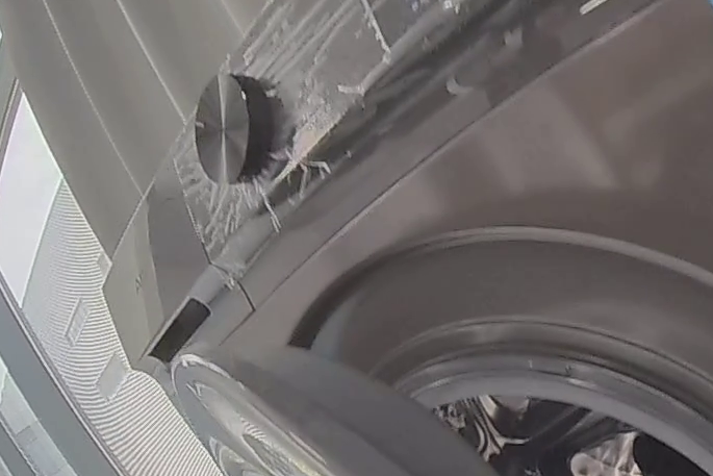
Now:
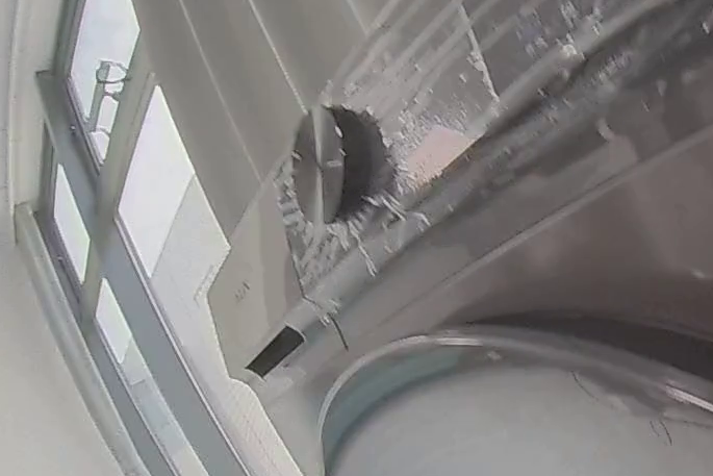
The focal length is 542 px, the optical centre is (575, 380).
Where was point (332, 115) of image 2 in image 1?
[236, 81]
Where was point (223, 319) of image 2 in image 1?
[122, 314]
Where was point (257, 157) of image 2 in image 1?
[132, 162]
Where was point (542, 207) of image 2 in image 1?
[430, 142]
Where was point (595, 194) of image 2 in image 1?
[475, 124]
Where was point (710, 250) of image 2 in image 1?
[574, 160]
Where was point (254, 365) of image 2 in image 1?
[158, 350]
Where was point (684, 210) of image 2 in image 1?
[549, 129]
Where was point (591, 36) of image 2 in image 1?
out of view
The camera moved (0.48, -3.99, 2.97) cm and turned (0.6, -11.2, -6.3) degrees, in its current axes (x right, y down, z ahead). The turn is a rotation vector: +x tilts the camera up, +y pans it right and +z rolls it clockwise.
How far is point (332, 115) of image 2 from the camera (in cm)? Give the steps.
Match in image 1: (236, 81)
Lens distortion: too large to triangulate
Estimated depth ≈ 22.3 cm
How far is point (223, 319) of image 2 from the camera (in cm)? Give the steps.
Match in image 1: (122, 314)
Lens distortion: too large to triangulate
Estimated depth ≈ 41.2 cm
